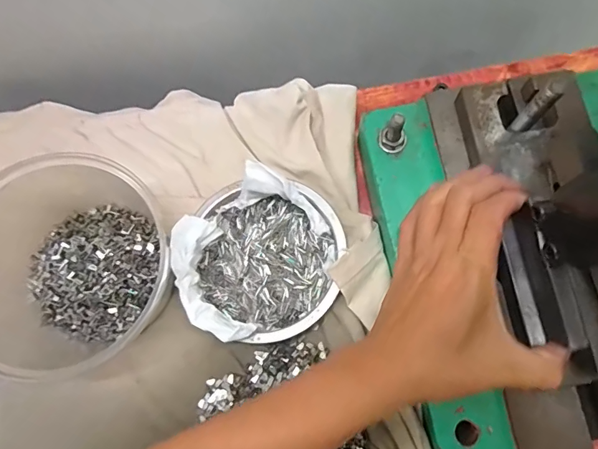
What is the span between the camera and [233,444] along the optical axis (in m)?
0.23

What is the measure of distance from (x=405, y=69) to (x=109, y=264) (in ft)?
1.23

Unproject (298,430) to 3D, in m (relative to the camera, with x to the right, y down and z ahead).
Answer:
(0.000, 0.110, 0.234)

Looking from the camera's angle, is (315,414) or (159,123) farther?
(159,123)

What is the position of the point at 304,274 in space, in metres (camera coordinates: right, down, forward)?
(0.005, 0.038, 0.338)

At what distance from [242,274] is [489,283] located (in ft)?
0.61

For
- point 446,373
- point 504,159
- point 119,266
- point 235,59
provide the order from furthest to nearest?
point 235,59, point 119,266, point 504,159, point 446,373

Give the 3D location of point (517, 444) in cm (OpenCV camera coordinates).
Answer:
(13.4, 13.5, 25.6)

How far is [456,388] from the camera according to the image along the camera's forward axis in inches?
8.83

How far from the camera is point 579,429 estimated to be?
25.1cm

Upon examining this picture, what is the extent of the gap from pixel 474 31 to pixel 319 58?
17.6cm

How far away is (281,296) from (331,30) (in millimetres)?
289

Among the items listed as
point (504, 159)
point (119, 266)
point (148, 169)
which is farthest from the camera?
point (148, 169)

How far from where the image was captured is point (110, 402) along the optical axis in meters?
0.34

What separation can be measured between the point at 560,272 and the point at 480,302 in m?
0.05

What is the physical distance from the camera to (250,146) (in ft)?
1.22

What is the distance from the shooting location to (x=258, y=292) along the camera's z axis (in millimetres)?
336

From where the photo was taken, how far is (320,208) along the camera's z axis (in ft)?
1.10

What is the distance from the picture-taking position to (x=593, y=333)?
22.0cm

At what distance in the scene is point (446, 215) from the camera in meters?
0.25

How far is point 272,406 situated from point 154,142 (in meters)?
0.25

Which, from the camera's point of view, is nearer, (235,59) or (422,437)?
(422,437)

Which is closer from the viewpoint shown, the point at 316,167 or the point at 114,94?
the point at 316,167
